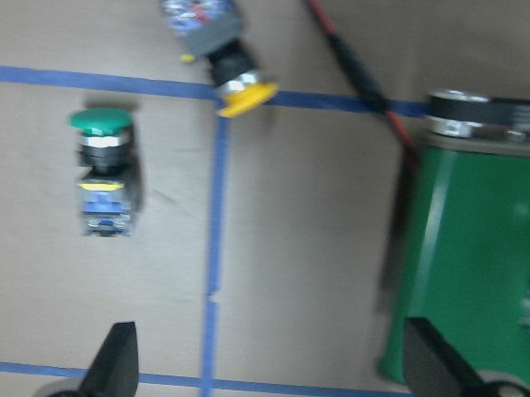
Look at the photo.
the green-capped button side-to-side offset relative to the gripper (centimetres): left: 9
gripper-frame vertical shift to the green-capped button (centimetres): up: 8
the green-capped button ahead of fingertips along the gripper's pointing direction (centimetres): 11
